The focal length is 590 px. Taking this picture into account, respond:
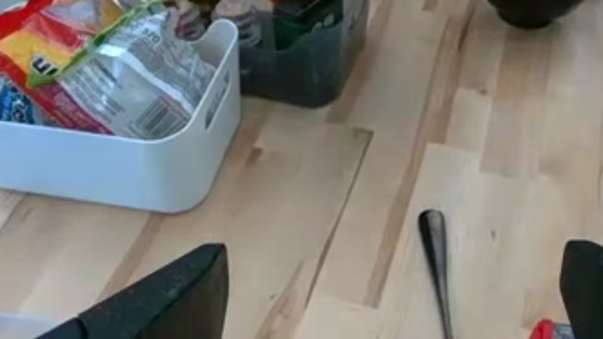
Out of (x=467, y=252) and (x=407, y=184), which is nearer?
(x=467, y=252)

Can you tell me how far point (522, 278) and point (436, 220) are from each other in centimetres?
6.9

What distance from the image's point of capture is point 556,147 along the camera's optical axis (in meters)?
0.455

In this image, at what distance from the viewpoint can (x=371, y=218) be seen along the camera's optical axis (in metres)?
0.420

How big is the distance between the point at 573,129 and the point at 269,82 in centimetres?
25.4

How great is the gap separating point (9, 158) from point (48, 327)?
0.401ft

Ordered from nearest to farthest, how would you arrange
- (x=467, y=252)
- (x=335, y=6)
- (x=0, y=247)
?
1. (x=467, y=252)
2. (x=0, y=247)
3. (x=335, y=6)

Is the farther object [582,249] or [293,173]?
[293,173]

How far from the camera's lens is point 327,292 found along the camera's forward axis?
38.2 cm

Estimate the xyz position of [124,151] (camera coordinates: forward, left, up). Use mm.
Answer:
(380, 111, 12)

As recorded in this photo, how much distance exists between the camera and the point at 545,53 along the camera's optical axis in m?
0.539

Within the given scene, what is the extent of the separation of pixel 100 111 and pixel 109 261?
10.7 cm

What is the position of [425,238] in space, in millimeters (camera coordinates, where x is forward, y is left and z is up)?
(403, -87, -48)

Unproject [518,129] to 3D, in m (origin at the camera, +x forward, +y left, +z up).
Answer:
(0.471, -0.179, 0.033)

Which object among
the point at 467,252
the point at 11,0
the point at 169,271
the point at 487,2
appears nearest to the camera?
the point at 169,271

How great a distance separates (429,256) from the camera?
393mm

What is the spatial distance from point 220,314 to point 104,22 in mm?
374

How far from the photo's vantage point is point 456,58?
540 mm

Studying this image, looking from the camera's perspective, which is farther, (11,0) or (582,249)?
(11,0)

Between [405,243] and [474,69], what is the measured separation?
209mm

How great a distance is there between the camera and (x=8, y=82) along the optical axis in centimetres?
40.5

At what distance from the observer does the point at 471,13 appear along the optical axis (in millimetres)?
590

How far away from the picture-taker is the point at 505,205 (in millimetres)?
419
